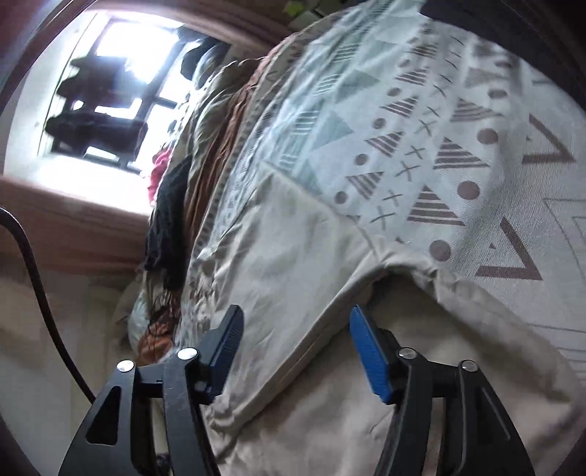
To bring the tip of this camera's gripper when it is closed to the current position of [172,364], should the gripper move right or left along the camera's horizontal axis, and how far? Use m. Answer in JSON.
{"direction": "left", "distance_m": 0.046}

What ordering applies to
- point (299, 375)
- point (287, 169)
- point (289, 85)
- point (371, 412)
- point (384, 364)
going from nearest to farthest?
1. point (384, 364)
2. point (371, 412)
3. point (299, 375)
4. point (287, 169)
5. point (289, 85)

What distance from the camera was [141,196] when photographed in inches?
58.98

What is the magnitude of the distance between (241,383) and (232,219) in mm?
315

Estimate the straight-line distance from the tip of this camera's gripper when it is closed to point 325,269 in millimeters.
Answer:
82

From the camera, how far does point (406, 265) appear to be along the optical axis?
0.12m

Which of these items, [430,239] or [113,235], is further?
[113,235]

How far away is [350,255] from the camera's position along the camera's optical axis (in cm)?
18.0

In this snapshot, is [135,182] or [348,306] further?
[135,182]

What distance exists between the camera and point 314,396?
0.17 meters

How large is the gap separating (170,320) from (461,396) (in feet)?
3.23

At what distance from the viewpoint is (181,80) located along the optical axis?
151.5cm

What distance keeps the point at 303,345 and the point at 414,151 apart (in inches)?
7.31

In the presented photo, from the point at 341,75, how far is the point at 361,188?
208mm

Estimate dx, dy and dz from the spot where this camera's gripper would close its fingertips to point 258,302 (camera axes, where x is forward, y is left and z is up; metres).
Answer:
(0.170, 0.052, -0.032)

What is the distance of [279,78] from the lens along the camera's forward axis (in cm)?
44.3

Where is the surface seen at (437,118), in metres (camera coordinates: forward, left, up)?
(0.133, -0.116, 0.109)

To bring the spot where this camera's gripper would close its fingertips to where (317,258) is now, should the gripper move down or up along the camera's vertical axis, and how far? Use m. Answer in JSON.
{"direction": "up", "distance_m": 0.030}

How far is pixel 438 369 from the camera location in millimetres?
67

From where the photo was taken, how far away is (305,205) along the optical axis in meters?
0.25

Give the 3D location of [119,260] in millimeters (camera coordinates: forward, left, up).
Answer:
(1294, 1306, -62)

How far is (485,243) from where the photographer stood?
0.328ft

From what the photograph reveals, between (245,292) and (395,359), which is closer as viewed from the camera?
(395,359)

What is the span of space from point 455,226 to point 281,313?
0.650 feet

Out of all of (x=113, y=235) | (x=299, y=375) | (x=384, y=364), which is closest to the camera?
(x=384, y=364)

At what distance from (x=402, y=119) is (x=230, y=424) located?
0.43 m

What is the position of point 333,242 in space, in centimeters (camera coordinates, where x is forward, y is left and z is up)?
(20.2, -3.4, 0.8)
